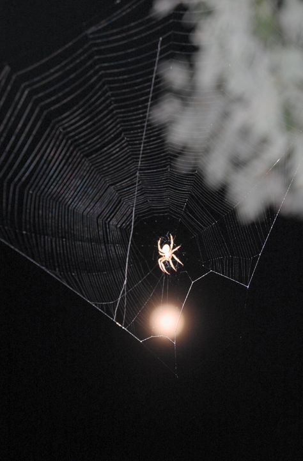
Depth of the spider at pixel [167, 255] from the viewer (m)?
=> 0.520
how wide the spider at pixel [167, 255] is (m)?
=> 0.021
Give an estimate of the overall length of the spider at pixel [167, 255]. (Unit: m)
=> 0.034
